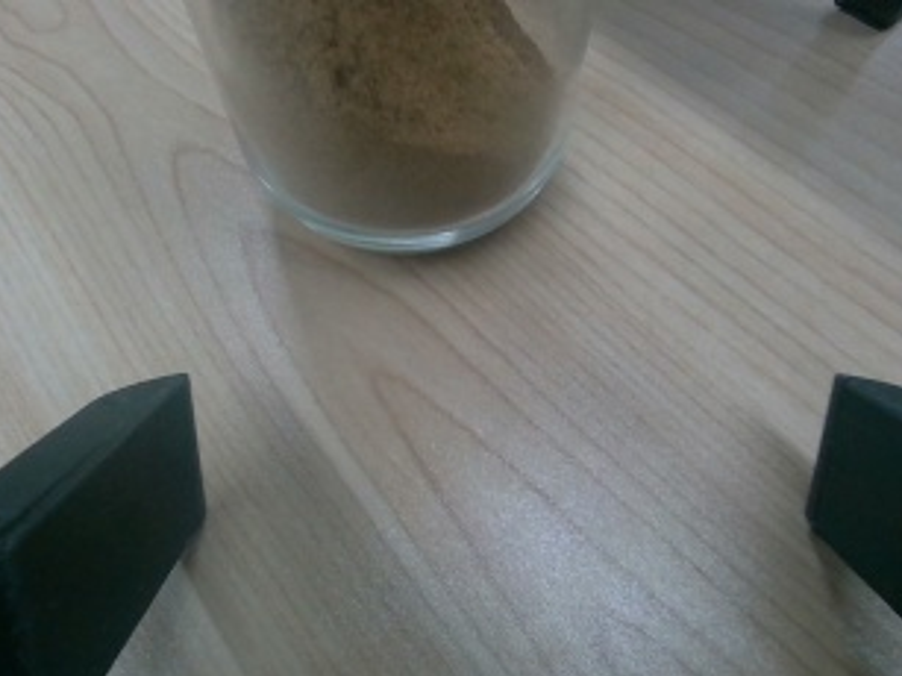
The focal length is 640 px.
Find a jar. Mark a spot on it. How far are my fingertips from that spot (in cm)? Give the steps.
Where the fingertips would meet: at (496, 389), depth ≈ 11.2 cm
Jar: at (398, 95), depth ≈ 9.4 cm
Ahead = object depth - fingertip depth = 9.4 - 11.2 = -1.8 cm
Right of the fingertips ≈ -1.6 cm
Down from the fingertips ≈ -4.4 cm
Total distance = √(ahead² + right² + down²) = √((-1.8)² + (-1.6)² + (-4.4)²) = 5.0 cm
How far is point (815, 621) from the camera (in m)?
0.095
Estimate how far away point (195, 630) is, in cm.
9.7
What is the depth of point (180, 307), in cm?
12.4
